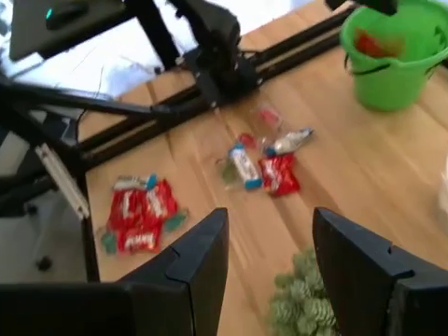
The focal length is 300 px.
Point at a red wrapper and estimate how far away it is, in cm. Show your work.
Location: (281, 183)
Opposite edges: (262, 179), (293, 173)
Apparent size = √((293 - 262)² + (179 - 173)²) = 32 px
Real size ≈ 5.2 cm
Depth = focal length × real size / apparent size = 300 × 5.2 / 32 = 48.8 cm
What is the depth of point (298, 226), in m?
0.474
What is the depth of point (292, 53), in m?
0.673
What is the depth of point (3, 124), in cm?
49.0
